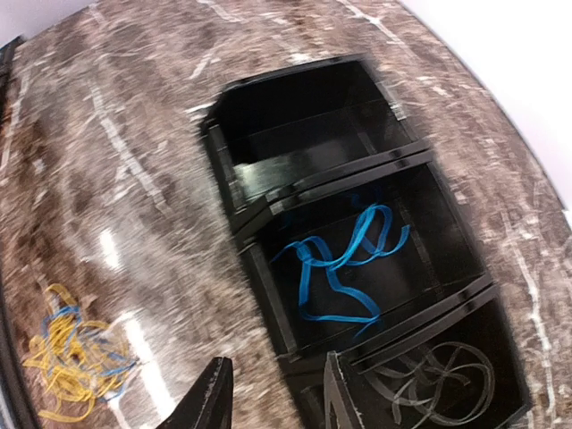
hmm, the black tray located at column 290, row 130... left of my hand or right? right
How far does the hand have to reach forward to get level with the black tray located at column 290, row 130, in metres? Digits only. 0.270
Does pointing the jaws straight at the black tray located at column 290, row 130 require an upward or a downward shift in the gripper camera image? up
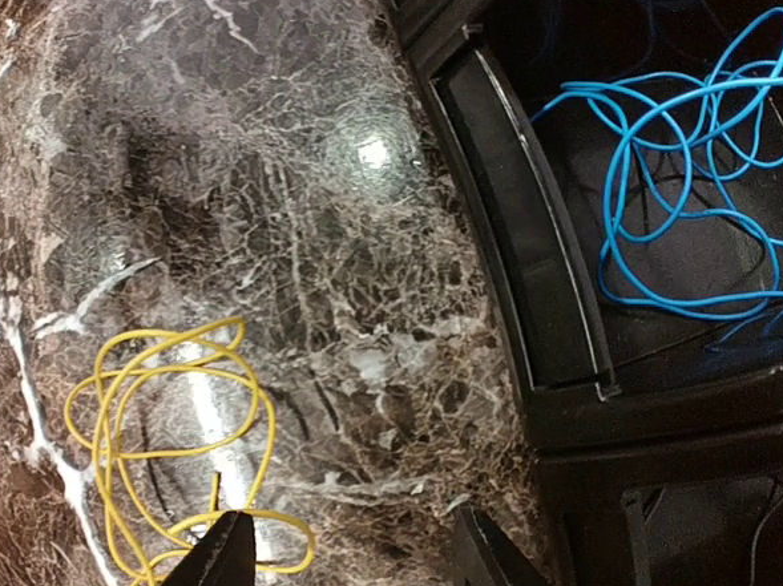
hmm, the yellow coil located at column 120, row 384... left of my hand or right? left
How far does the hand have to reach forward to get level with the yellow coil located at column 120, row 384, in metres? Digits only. 0.065
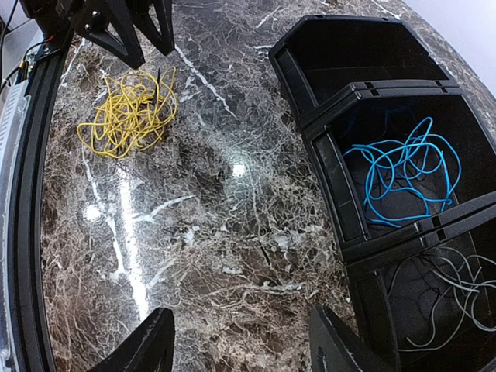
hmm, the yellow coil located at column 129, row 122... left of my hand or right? left
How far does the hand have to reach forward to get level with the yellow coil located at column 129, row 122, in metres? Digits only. 0.225
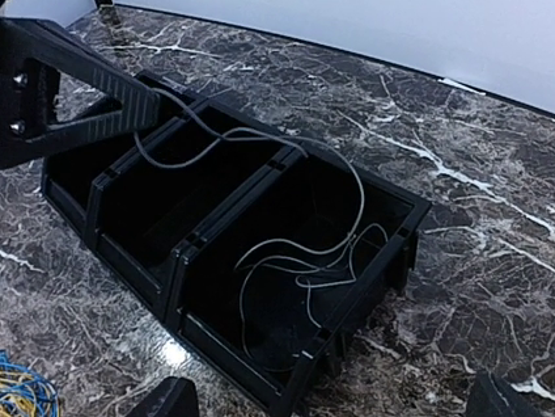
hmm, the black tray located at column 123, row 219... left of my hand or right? left
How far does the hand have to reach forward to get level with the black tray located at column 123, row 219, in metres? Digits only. 0.262
